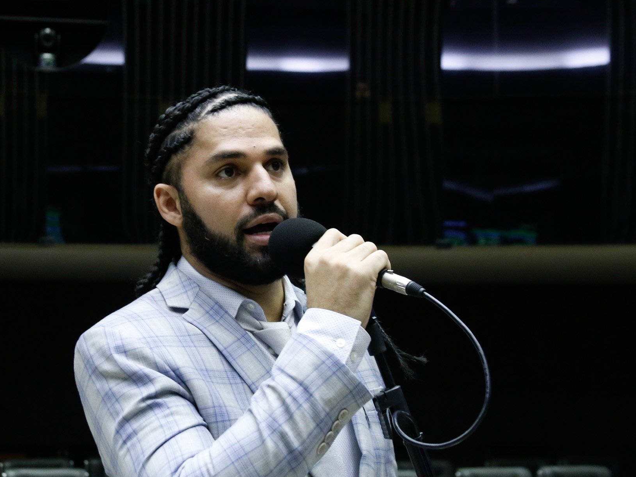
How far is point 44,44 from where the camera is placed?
8.74m

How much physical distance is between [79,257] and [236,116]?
8.51 m

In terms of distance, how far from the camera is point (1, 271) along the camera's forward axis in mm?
9830

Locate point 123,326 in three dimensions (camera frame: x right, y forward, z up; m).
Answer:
(-0.25, 1.19, -0.11)

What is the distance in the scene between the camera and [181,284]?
4.37 ft

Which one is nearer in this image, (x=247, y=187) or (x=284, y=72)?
(x=247, y=187)

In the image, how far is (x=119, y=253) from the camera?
938cm

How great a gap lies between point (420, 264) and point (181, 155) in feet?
27.9

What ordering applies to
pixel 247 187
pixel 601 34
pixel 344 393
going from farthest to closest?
pixel 601 34 → pixel 247 187 → pixel 344 393

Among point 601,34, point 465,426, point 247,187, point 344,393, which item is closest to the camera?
point 344,393

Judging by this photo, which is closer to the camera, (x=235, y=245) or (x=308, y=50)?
(x=235, y=245)

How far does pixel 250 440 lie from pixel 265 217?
369 mm

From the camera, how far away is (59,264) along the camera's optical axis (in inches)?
385

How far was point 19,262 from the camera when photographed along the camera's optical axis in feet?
31.5

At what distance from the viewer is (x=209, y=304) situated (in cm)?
129

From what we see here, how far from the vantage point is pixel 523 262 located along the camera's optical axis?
384 inches

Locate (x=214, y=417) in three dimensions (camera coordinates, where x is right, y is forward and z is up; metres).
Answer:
(-0.13, 1.15, -0.22)

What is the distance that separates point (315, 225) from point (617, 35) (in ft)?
27.9

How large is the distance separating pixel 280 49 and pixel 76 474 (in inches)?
179

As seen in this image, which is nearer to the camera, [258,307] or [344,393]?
[344,393]

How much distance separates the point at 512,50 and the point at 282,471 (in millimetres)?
8592

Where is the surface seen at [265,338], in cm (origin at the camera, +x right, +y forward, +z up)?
(-7, 132, -14)

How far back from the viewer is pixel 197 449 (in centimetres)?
105
